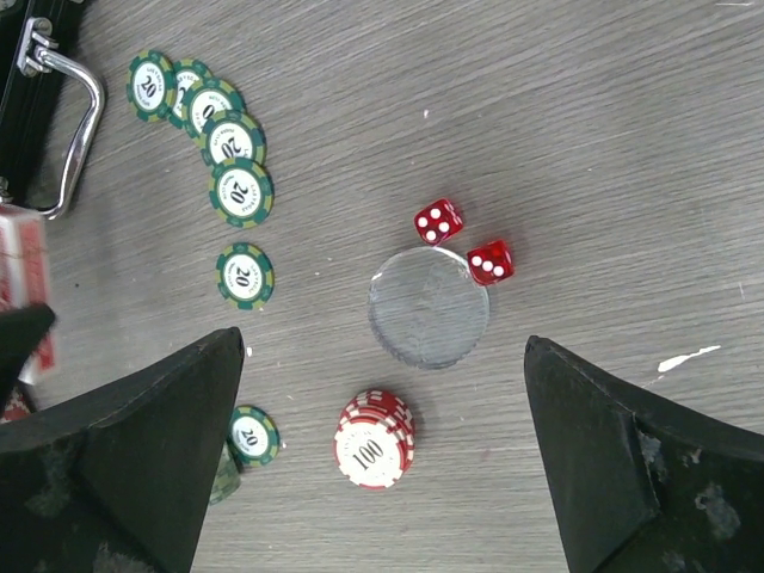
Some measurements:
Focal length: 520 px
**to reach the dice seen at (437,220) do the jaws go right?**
Yep.

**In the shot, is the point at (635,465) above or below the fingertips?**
Below.

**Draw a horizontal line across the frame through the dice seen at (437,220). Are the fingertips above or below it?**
Below.

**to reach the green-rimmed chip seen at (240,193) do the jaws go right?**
Nope.

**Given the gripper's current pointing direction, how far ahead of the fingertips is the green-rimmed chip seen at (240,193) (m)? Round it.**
Approx. 0.14 metres.

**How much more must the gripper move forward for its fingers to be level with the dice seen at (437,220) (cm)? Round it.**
Approx. 10 centimetres.

